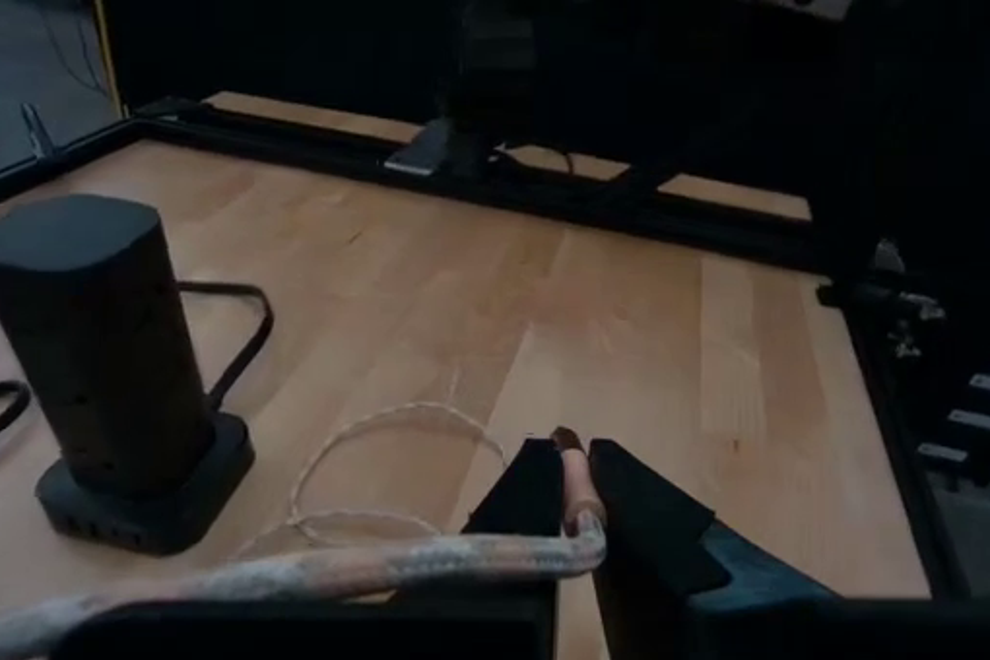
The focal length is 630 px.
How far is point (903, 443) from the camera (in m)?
0.408
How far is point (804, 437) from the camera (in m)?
0.412
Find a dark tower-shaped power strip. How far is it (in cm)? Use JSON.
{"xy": [103, 369], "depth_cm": 24.9}
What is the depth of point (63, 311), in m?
0.231
